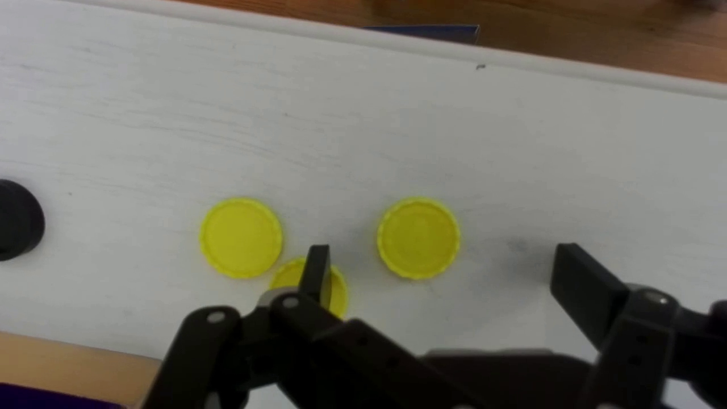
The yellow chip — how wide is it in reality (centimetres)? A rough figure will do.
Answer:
3 centimeters.
